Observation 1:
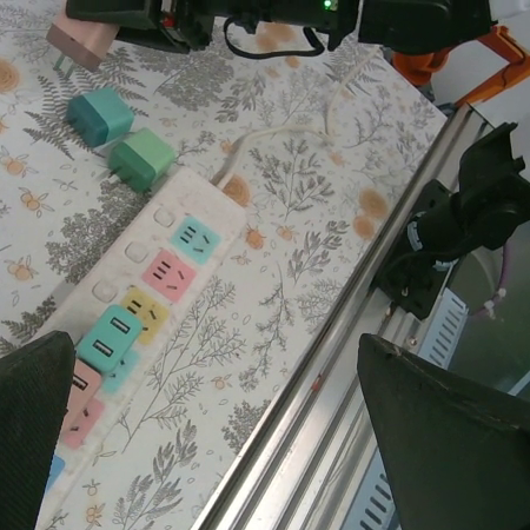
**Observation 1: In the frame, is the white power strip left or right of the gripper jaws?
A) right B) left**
B)

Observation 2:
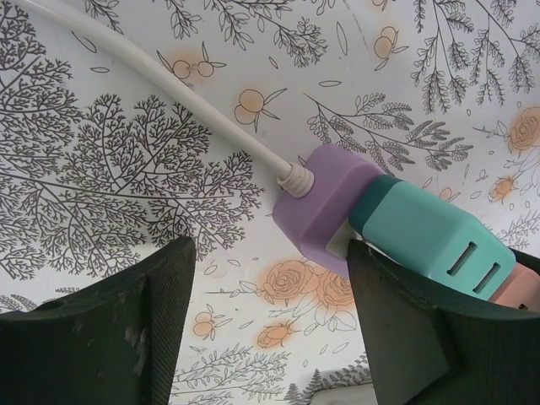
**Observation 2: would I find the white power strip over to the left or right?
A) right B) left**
A)

